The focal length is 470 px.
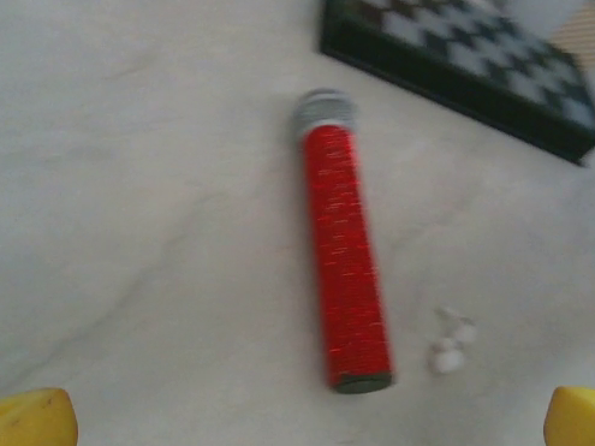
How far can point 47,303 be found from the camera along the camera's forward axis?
247mm

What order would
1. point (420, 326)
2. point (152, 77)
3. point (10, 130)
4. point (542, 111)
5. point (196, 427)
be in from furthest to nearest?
point (542, 111) → point (152, 77) → point (420, 326) → point (10, 130) → point (196, 427)

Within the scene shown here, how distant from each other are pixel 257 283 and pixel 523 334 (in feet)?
0.73

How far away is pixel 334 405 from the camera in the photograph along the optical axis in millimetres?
276

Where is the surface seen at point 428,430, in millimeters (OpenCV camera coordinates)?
(82, 131, 290)

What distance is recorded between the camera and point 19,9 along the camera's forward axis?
0.35 m

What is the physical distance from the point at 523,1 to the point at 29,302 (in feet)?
2.74

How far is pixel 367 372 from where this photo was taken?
255mm

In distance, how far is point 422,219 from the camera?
397 millimetres

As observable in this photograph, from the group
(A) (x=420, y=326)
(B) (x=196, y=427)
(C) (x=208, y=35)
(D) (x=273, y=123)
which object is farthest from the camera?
(C) (x=208, y=35)

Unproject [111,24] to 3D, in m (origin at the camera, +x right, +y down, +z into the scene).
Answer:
(-0.149, -0.159, 0.383)

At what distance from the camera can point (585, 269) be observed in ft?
1.47

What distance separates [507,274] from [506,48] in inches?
12.03

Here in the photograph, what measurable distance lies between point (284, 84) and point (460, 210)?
19.5cm

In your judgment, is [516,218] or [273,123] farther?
[516,218]

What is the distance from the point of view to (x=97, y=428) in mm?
224

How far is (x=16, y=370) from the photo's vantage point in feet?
0.74

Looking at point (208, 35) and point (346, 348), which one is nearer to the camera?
point (346, 348)

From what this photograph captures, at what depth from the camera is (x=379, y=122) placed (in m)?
0.45

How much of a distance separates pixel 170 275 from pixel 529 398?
268 millimetres

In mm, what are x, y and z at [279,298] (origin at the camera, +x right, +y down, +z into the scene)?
(-11, 49, 302)

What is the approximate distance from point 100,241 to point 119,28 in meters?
0.20

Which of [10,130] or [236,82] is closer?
[10,130]
